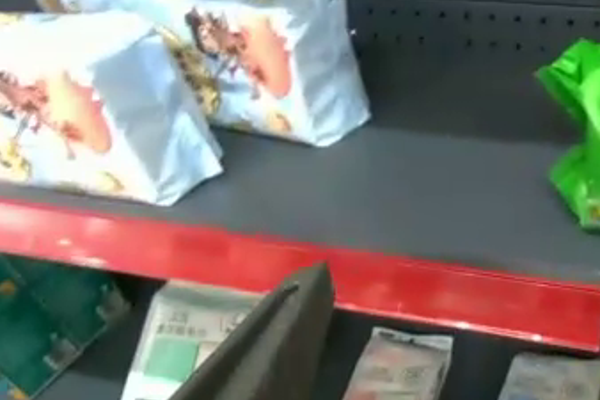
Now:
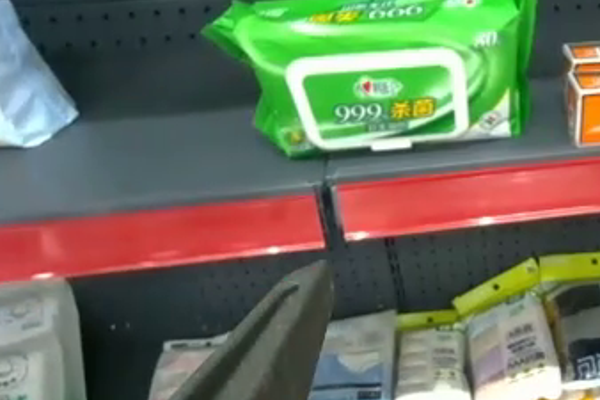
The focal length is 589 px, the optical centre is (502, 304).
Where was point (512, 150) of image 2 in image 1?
out of view
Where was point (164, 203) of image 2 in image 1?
[437, 256]
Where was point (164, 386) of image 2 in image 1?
[364, 376]
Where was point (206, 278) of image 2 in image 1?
hidden
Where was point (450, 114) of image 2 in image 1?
out of view
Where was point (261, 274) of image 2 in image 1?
hidden
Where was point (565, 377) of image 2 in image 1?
out of view
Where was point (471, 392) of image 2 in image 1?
out of view
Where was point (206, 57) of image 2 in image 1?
[501, 69]
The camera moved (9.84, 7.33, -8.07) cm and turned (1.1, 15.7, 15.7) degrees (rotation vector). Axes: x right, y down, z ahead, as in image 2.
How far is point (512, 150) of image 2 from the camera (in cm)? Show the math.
Same point in image 1: out of view, so can't triangulate
Depth by eye ≈ 43.7 cm
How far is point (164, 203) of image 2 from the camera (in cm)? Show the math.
Same point in image 1: (437, 256)
Lens distortion: small
Without the rotation = (437, 256) rotated by (-1.1, -15.7, -15.7) degrees = (256, 308)
Parallax in y = 308 − 203 = 105 px
Pixels from centre = 308 − 304 = 4 px
Depth = (focal length × move down − pixels from centre × move ahead) ÷ parallax = (589 × 7.33 − 4 × (-8.07)) ÷ 105 = (4317.37 − (-32.28)) ÷ 105 = 4349.65 ÷ 105 = 41.4 cm
